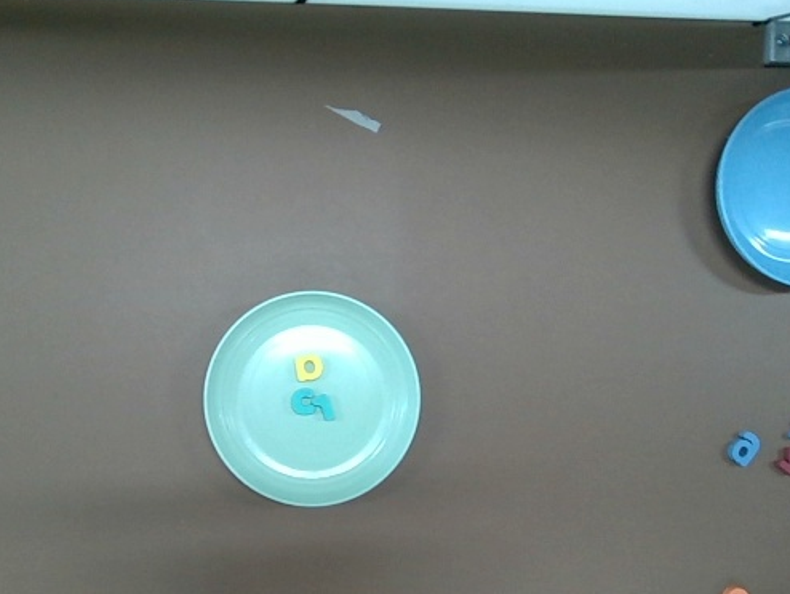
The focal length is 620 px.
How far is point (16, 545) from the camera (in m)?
0.574
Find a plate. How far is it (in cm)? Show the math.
Pixel: (311, 377)
Edges: (205, 399), (419, 399)
Span in pixels = 419 - 205 = 214 px
Actual span ≈ 19.7 cm
Depth = focal length · actual span / span in pixels = 620 · 19.7 / 214 = 57.1 cm
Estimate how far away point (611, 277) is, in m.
0.614
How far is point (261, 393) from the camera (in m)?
0.583
